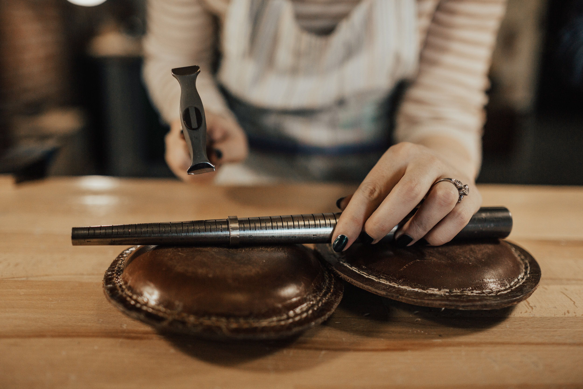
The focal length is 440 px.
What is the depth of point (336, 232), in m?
0.34
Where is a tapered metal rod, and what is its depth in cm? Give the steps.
Position in the image: (263, 231)
Edges: (71, 234), (512, 224)
Apparent span = √((512 - 71)² + (234 - 224)²) = 441 px
Physical span ≈ 34.0 cm
Distance from the camera = focal length · physical span / apparent span = 440 · 34.0 / 441 = 33.9 cm
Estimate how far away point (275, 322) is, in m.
0.28
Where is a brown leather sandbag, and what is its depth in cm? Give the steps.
Position in the image: (224, 290)
Edges: (104, 285), (341, 296)
Apparent span = √((341 - 104)² + (296 - 285)²) = 237 px
Physical span ≈ 16.0 cm
Distance from the camera = focal length · physical span / apparent span = 440 · 16.0 / 237 = 29.7 cm
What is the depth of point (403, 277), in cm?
32.3
